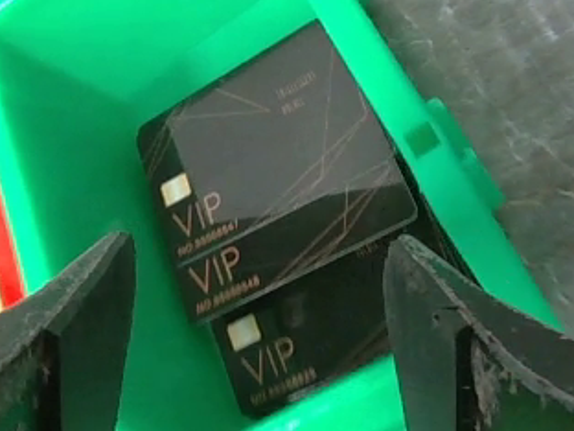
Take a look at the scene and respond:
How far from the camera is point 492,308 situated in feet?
0.346

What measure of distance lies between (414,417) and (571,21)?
0.160 meters

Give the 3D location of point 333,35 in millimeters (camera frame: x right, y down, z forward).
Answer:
(12, -45, 179)

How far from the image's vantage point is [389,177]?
22.7cm

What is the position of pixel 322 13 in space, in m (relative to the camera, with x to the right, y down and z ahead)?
(0.009, -0.051, 0.181)

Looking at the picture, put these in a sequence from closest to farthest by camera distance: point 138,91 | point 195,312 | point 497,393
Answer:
point 497,393, point 195,312, point 138,91

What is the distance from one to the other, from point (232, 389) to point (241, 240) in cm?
5.1

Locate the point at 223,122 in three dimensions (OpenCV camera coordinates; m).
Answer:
(-0.023, -0.034, 0.258)

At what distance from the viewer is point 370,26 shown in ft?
0.579

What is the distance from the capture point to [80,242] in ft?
0.727

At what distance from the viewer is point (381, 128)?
230 mm

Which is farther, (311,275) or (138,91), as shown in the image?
(138,91)

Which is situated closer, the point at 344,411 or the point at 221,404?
the point at 344,411

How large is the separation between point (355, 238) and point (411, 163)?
0.213 ft

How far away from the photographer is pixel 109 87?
0.272 metres

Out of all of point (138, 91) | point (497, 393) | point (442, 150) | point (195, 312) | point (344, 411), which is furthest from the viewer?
point (138, 91)

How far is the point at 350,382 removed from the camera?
0.196m

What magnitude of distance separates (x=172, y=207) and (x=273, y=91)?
0.055 meters

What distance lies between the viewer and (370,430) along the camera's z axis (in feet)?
0.658

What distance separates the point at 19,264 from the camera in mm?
208

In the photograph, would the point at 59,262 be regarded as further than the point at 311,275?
No

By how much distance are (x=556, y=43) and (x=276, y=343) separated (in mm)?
134

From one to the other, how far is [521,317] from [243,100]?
0.171 meters
